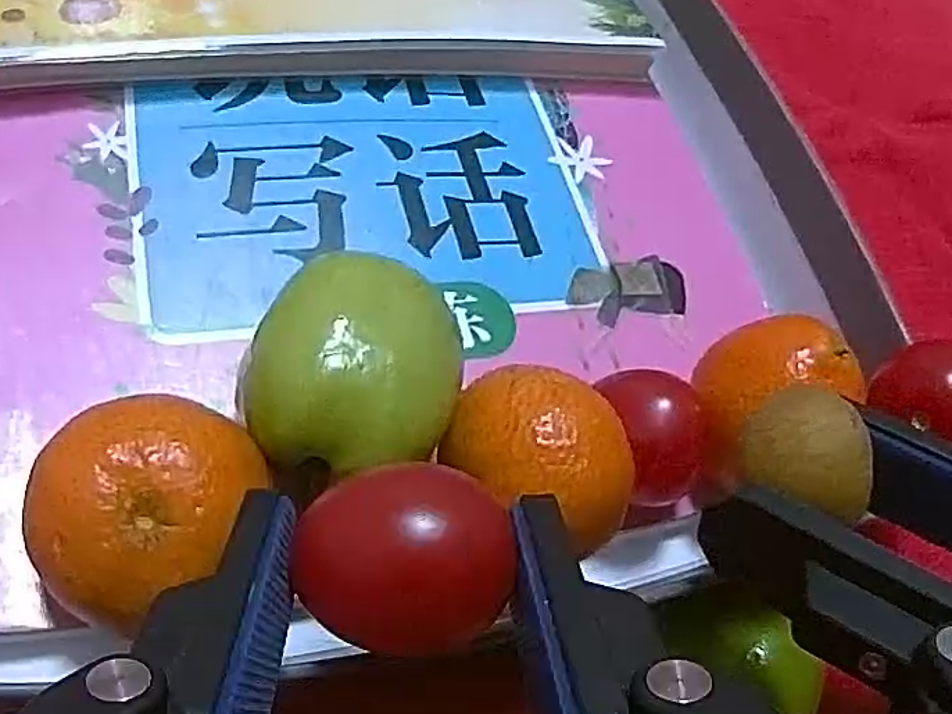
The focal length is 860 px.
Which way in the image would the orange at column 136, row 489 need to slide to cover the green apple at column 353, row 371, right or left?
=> right
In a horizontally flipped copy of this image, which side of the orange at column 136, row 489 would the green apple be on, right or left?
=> left
